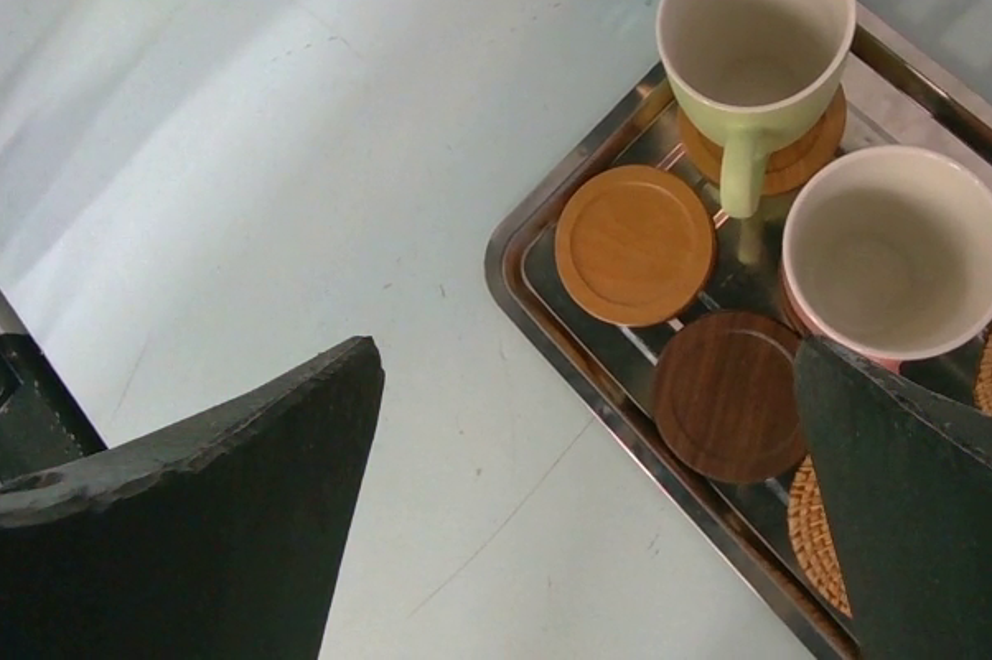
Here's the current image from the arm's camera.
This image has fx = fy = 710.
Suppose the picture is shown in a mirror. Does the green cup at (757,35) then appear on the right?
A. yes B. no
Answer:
B
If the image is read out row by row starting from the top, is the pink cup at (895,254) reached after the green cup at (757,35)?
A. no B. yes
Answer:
B
